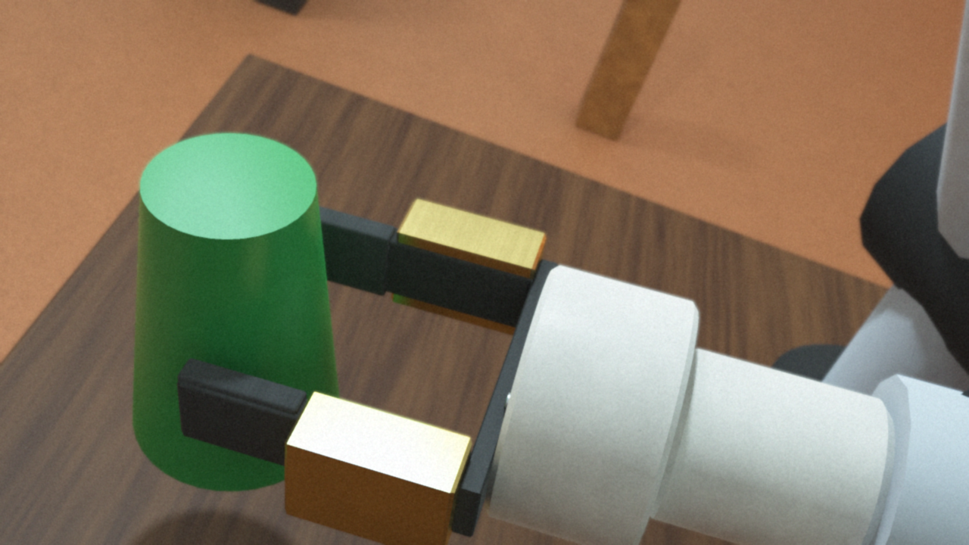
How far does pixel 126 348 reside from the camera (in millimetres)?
441

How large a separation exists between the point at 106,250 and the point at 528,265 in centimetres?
23.6

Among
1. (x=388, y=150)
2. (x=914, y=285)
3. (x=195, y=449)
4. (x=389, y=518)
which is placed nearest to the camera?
(x=389, y=518)

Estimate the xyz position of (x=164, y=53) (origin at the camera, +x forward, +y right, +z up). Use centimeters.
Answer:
(172.7, -51.1, 35.0)

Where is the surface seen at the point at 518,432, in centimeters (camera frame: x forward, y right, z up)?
(27.4, 0.9, -4.1)

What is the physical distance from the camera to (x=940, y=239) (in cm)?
41.8

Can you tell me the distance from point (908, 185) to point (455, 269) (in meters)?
0.208

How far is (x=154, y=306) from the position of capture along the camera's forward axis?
29.4 cm

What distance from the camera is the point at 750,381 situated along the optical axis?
290mm

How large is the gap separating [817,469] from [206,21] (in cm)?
172.5

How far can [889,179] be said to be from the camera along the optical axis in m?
0.442

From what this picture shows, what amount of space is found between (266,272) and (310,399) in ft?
0.116

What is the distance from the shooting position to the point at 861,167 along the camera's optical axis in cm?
218.2

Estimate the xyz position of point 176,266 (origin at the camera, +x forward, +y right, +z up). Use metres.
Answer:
(0.280, -0.080, 0.002)

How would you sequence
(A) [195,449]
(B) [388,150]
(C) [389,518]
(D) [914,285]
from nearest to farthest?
(C) [389,518], (A) [195,449], (D) [914,285], (B) [388,150]

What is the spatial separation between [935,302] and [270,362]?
26.6 centimetres

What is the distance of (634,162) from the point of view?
6.302ft

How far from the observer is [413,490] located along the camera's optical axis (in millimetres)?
265

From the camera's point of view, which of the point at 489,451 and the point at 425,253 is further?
the point at 425,253

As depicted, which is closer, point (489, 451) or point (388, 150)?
point (489, 451)

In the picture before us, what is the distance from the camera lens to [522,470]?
0.908ft

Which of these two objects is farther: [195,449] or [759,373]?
[195,449]

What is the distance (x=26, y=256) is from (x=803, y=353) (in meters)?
1.059
